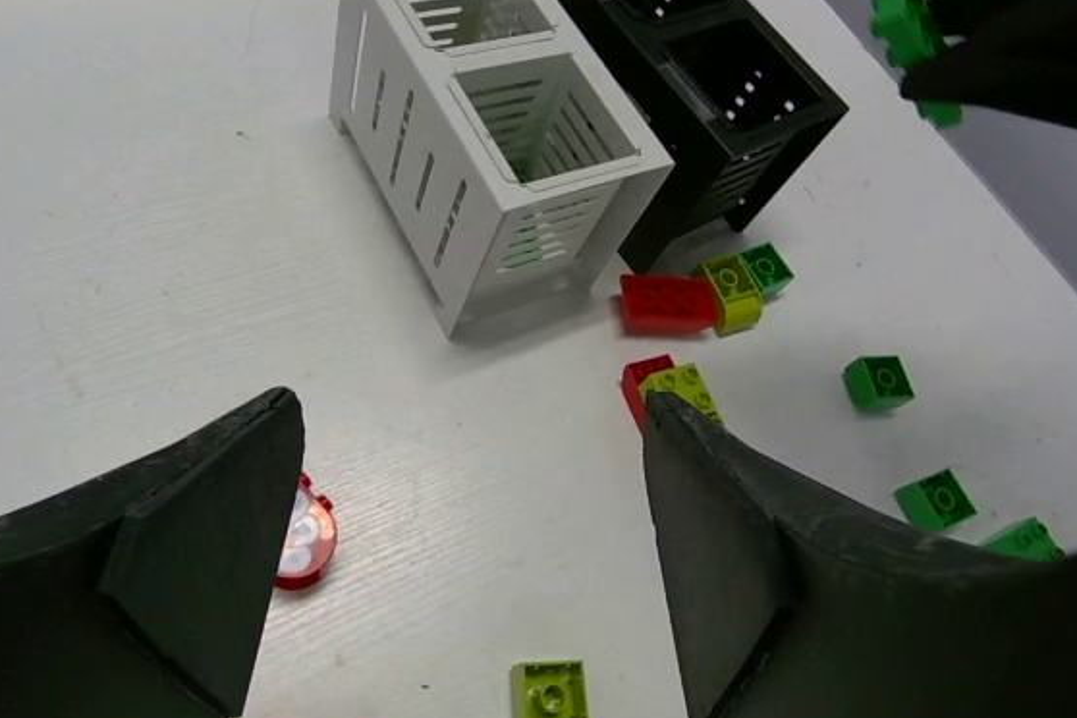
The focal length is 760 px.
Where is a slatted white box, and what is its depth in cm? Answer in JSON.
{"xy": [500, 55], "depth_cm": 40.3}
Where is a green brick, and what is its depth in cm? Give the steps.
Pixel: (547, 690)
Edges: (515, 701), (586, 696)
Size in the image = sqrt((586 - 515)^2 + (701 - 696)^2) = 71 px
True size ≈ 3.6 cm
Depth = focal length * true size / size in the image = 760 * 3.6 / 71 = 38.5 cm
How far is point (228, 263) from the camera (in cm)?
45.1
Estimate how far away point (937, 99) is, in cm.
29.8
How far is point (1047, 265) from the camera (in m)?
0.633
